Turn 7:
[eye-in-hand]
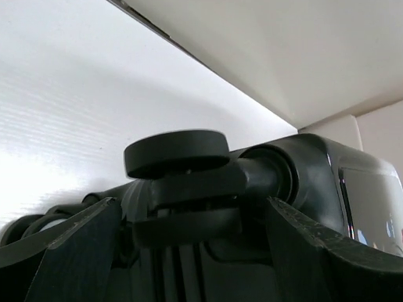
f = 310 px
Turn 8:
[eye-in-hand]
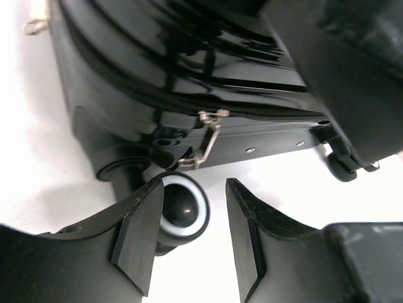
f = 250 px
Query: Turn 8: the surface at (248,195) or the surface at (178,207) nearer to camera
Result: the surface at (248,195)
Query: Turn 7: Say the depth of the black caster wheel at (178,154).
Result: 14.0 cm
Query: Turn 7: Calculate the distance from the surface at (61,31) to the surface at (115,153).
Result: 14.2 cm
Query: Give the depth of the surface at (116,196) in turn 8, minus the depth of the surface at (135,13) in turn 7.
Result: -27.9 cm
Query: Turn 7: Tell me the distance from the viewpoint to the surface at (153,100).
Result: 42.0 cm
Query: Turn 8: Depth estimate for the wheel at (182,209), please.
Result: 17.6 cm
